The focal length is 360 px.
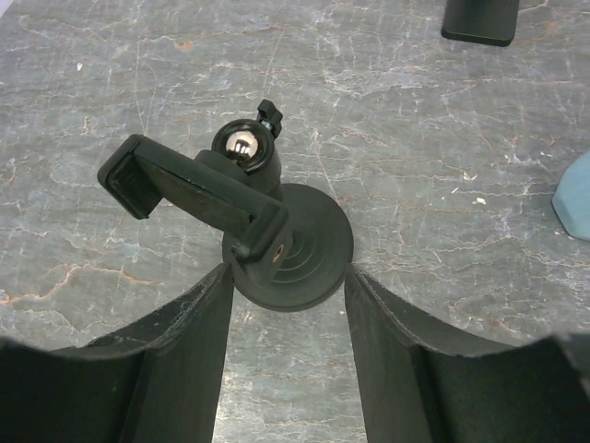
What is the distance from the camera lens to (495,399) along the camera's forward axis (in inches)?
1.81

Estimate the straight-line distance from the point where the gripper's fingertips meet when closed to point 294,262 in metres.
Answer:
0.142

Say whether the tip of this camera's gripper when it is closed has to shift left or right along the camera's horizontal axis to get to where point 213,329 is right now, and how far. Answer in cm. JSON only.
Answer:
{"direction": "left", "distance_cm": 2.3}

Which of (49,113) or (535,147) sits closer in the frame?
(535,147)

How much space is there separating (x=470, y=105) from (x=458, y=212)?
113mm

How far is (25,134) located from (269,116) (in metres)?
0.364

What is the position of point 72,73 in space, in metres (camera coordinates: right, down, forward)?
(-0.254, -0.171, 0.410)

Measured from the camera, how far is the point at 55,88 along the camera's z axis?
0.405 m

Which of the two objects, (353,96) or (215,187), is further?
(353,96)

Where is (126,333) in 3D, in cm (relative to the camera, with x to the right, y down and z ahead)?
(-3.8, 2.5, 8.1)

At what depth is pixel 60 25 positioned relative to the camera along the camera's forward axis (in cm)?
43.8

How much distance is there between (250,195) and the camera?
0.126 meters

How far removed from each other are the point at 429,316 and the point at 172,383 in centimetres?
6.3

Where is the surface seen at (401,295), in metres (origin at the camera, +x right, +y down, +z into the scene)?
(0.088, 0.060, 0.294)

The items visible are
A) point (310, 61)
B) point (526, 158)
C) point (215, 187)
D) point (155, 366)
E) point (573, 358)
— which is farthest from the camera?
point (310, 61)

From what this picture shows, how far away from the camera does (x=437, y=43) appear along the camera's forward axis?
1.222 ft

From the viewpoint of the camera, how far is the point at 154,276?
32.0 centimetres

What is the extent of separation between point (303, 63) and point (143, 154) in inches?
11.48

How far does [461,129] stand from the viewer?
337 millimetres

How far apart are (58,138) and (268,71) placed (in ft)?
0.773

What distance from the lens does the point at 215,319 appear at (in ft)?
0.372

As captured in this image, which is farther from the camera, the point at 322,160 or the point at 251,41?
the point at 251,41

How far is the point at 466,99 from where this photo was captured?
13.68 inches

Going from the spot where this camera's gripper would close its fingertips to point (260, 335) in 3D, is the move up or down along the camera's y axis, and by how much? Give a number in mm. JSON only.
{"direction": "down", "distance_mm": 72}

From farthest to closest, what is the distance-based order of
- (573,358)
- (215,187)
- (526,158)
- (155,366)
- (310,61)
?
(310,61) > (526,158) > (215,187) > (155,366) > (573,358)

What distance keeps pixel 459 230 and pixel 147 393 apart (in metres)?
0.298

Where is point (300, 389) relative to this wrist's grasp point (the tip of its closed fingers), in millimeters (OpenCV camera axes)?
(8, 109, 129)
